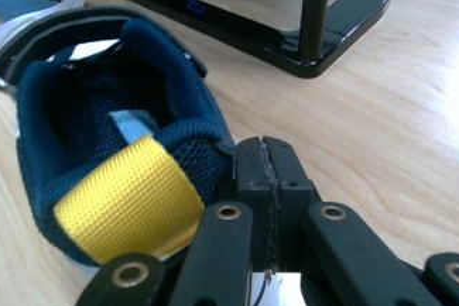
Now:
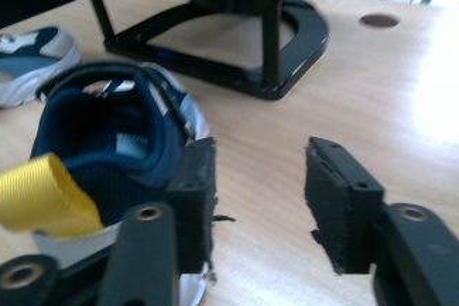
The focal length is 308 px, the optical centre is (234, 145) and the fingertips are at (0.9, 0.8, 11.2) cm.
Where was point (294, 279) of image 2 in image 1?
out of view
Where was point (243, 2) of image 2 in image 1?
out of view
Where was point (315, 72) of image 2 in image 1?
[368, 43]
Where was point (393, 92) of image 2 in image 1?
out of view
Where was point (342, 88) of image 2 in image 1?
[401, 69]
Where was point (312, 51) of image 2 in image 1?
[368, 14]
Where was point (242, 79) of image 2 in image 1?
[272, 46]
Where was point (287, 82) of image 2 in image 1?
[329, 54]
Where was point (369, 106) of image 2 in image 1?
[432, 98]
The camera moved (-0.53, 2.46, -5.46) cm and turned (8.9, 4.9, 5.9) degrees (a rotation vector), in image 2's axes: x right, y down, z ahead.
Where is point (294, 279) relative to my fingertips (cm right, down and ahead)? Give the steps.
In image 1: out of view, so can't triangulate
Depth by eye ≈ 17.2 cm
Right of the camera = (x − centre x) × depth ÷ focal length = (294 − 234) × 17.2 ÷ 308 = 3.4 cm
Down from the camera = (y − centre y) × depth ÷ focal length = (279 − 145) × 17.2 ÷ 308 = 7.5 cm
Offset = (right, down, depth) − fingertips = (3.4, 7.5, 17.2) − (0.9, 0.8, 11.2) = (2.5, 6.7, 6.0) cm
Between the fingers? no
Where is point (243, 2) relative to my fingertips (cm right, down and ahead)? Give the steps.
In image 1: out of view, so can't triangulate
Depth by eye ≈ 23.7 cm
Right of the camera ≈ 0.7 cm
Down from the camera ≈ -11.2 cm
Offset = (right, down, depth) − fingertips = (0.7, -11.2, 23.7) − (0.9, 0.8, 11.2) = (-0.2, -12.0, 12.5) cm
Between the fingers? no
